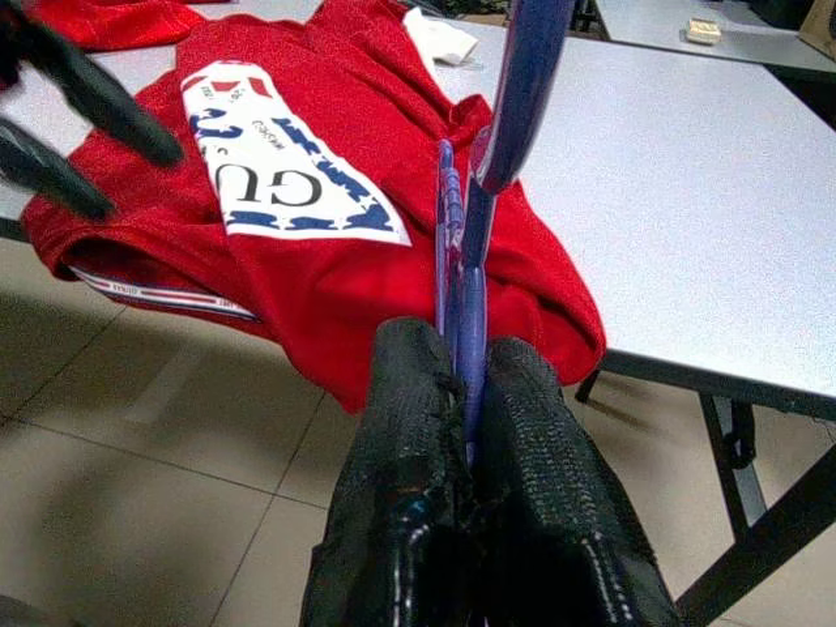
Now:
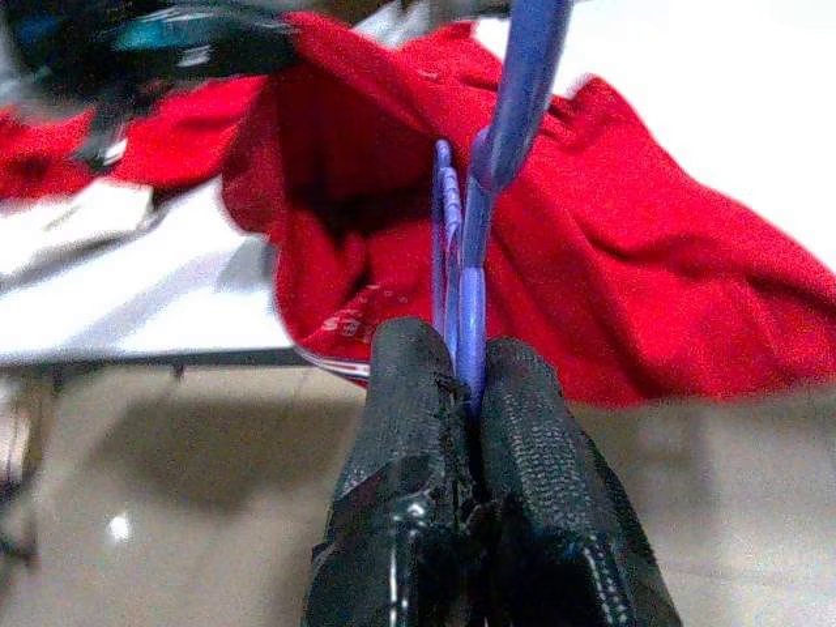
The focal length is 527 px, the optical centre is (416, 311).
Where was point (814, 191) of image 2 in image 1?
[622, 262]
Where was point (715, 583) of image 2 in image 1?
hidden
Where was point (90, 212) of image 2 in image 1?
out of view
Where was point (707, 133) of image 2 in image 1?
[568, 192]
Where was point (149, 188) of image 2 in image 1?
hidden
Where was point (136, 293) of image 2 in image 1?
out of view
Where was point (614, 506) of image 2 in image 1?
on the gripper
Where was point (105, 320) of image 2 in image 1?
out of view
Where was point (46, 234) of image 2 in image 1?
out of view
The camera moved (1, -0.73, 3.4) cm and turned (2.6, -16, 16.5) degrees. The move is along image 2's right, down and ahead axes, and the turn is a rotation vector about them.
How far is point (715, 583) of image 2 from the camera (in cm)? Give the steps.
In image 1: hidden, so can't triangulate
Depth: about 74.3 cm
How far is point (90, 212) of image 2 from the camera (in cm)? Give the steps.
In image 1: out of view, so can't triangulate
Depth: about 51.9 cm
